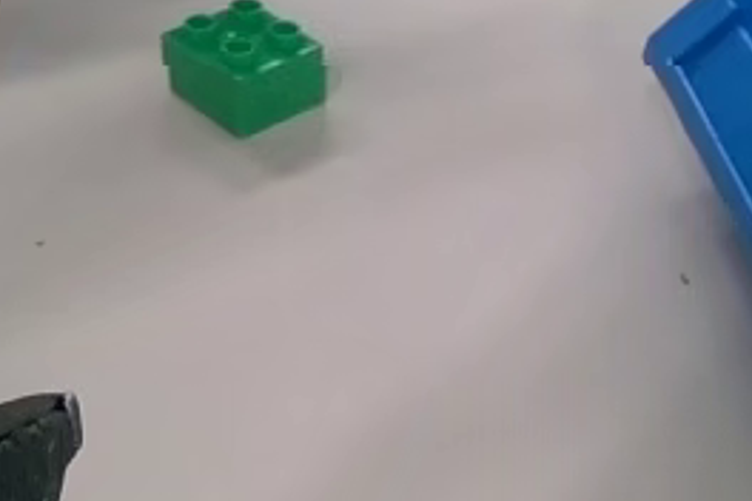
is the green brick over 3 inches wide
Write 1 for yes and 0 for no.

0

